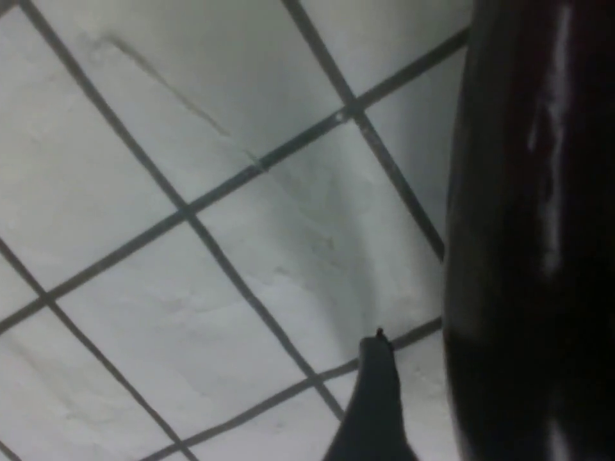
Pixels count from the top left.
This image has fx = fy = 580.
### Give me the range from the camera to the spot at pixel x=354, y=86.
4.2 in

### I wonder if the spot at pixel x=420, y=194 is further away from the camera than the spot at pixel x=612, y=49. Write 1 for yes and 0 for no.
1

### the depth at the spot at pixel x=428, y=238?
4.6 in

### Give the 3D distance separating the spot at pixel x=428, y=238 and the spot at pixel x=420, y=194.
0.4 in

### How far back from the lens is the spot at pixel x=528, y=129?
3.1 in

